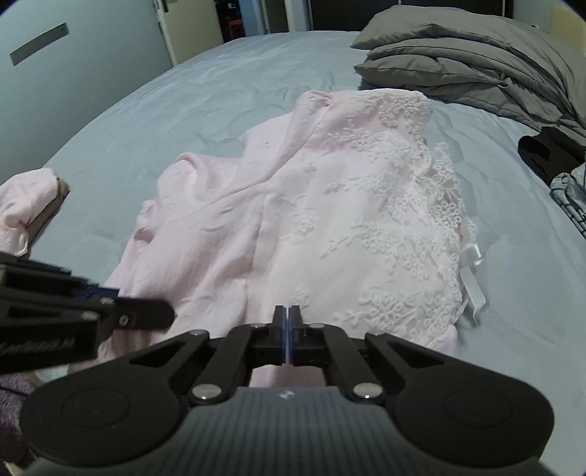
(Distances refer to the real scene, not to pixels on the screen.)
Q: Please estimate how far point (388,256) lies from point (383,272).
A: 0.5 inches
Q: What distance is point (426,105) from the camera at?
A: 8.9 inches
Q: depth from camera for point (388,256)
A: 6.8 inches
